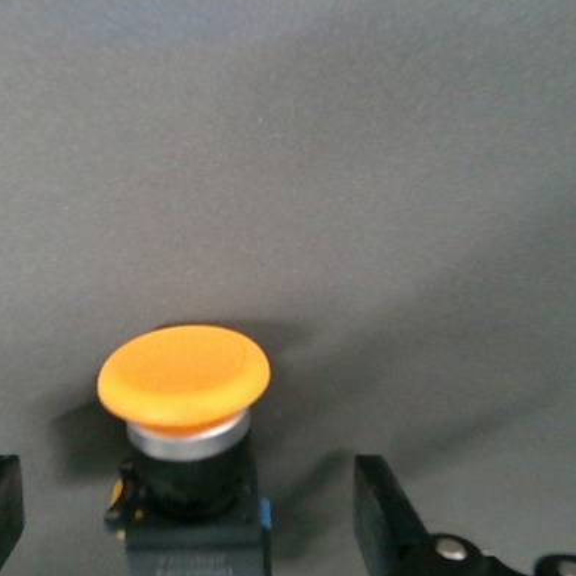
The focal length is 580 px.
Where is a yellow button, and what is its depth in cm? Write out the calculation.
Location: (178, 379)
Opposite edges: (98, 380), (268, 380)
Size in the image = 268 − 98 = 170 px
True size ≈ 3.9 cm
Depth = focal length × true size / size in the image = 580 × 3.9 / 170 = 13.3 cm
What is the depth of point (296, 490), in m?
0.17
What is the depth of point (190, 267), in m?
0.15
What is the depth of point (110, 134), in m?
0.14
